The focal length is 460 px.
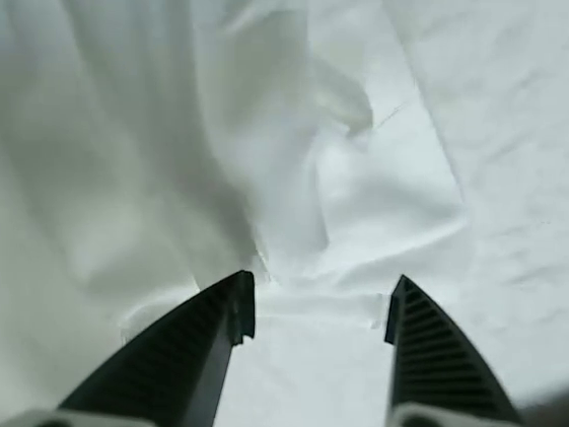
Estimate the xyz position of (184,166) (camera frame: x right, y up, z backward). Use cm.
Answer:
(-3.9, 1.8, -17.9)

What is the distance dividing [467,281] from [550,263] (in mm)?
34

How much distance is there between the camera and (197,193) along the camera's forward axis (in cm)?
18.4

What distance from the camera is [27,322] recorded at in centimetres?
21.5

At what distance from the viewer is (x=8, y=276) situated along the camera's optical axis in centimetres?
20.4

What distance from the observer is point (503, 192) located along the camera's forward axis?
18.0 cm

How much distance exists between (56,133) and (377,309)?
15.2cm

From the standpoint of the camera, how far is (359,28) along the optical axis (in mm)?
156

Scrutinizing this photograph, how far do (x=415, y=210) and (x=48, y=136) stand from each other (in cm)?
14.6

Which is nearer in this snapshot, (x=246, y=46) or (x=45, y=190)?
(x=246, y=46)

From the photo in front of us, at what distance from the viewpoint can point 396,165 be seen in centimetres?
17.5

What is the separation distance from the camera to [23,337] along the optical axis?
0.220 m

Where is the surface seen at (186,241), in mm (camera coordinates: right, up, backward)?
(-42, -12, -194)

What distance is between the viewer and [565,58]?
0.520 ft

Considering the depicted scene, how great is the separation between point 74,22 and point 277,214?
0.099 metres

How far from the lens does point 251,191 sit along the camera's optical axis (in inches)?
7.12

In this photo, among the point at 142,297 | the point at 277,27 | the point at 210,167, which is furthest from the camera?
the point at 142,297

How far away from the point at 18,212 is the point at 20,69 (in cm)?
5.9

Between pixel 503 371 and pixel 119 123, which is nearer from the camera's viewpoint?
pixel 119 123

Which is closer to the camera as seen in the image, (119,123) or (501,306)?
(119,123)

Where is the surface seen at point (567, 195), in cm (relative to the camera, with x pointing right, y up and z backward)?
(11.0, 0.7, -18.0)

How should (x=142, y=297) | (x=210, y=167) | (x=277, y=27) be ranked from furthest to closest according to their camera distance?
(x=142, y=297)
(x=210, y=167)
(x=277, y=27)

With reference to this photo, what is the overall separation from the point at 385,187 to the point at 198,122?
76 mm
